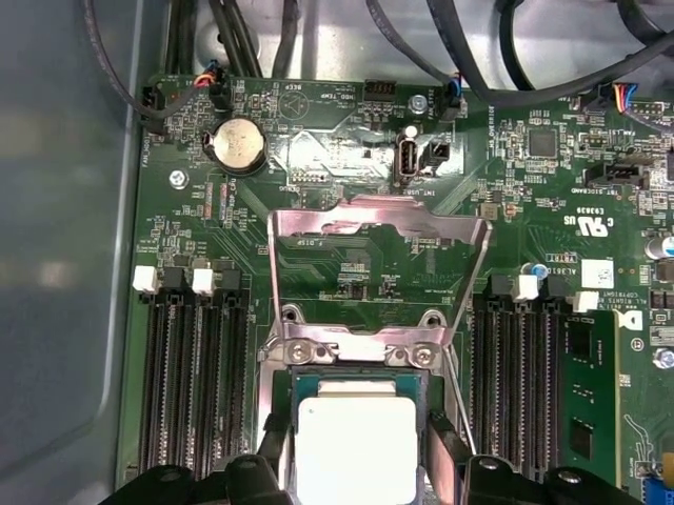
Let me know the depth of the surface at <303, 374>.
15.2 centimetres
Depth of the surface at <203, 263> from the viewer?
16.2 centimetres
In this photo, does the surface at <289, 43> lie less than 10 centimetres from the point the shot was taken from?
no
